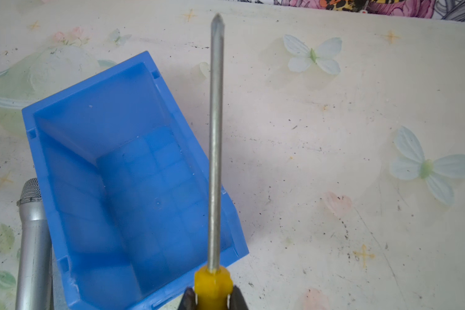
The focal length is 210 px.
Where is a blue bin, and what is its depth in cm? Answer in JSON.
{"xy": [120, 160], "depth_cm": 32.0}
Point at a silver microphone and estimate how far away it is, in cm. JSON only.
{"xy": [34, 278], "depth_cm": 25.4}
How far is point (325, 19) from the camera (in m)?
0.387
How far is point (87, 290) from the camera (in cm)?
17.8
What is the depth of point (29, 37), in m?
0.411
